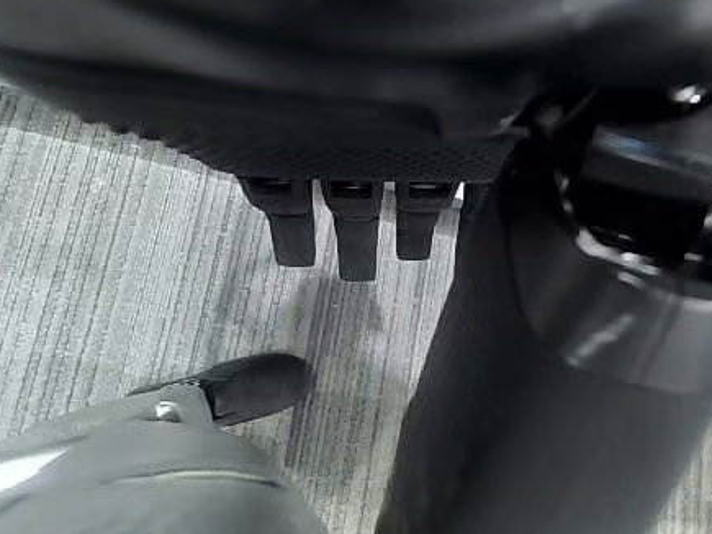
- is the spot at (193, 174) closer than 60 inches to the camera
(1) No
(2) Yes
- (2)
- Compute the norm of the vector from the spot at (164, 159) to the spot at (244, 285).
(1) 6.9 inches
(2) 10.7 inches
- (1)
- In three-dimensional space, how far apart are the spot at (121, 225) and the spot at (369, 212)?
(1) 13.3 inches
(2) 20.4 inches
(3) 31.2 inches
(4) 8.7 inches
- (2)
- The spot at (493, 510) nearer to the lens than the spot at (164, 159)?
(1) Yes
(2) No
- (1)
- What's the camera's distance to the spot at (53, 389)?
(1) 22.4 inches
(2) 45.4 inches
- (1)
